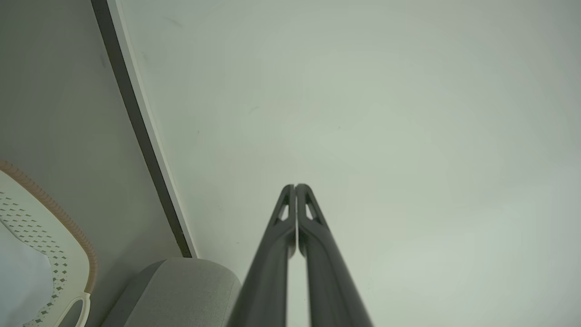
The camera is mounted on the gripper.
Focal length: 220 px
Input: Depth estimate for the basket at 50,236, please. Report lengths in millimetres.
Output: roughly 334 mm
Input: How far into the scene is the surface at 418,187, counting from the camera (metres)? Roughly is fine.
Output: roughly 0.73 m
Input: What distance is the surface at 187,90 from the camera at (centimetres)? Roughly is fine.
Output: roughly 59 cm
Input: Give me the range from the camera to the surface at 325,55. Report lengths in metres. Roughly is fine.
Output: roughly 0.54 m
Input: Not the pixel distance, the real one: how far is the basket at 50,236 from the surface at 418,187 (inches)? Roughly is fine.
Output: roughly 36 in
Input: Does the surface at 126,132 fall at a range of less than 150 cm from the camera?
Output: yep
